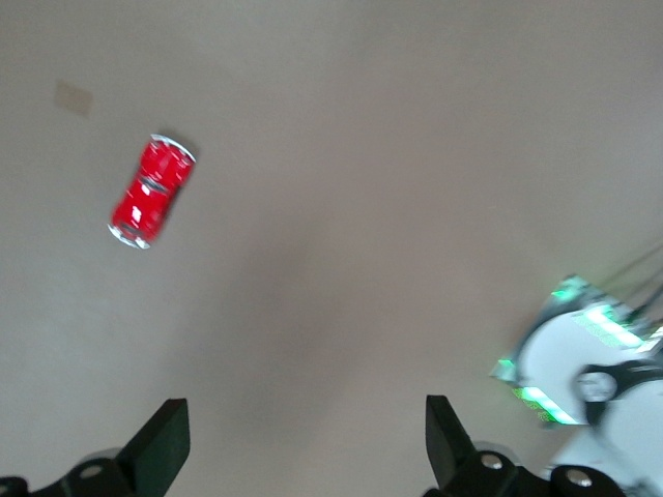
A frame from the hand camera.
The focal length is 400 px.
Q: What's your best estimate of how long the toy @ (153, 191) is? Answer in a sentence.
A: A ruler laid along the toy @ (153, 191) would read about 11.9 centimetres.
